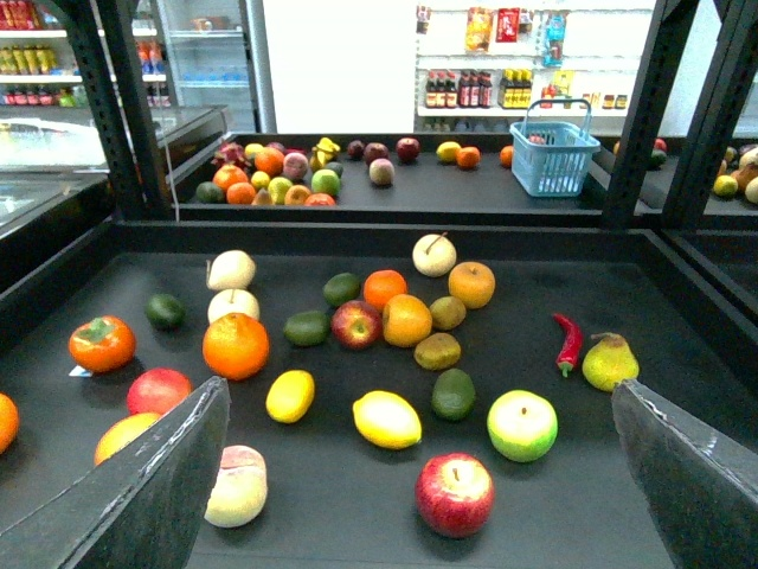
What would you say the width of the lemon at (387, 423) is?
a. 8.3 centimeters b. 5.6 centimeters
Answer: a.
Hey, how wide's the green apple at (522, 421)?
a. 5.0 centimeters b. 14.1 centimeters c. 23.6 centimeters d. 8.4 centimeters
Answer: d.
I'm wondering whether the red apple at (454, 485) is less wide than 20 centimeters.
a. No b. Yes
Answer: b.
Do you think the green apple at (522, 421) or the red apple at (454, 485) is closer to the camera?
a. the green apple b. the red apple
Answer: b.
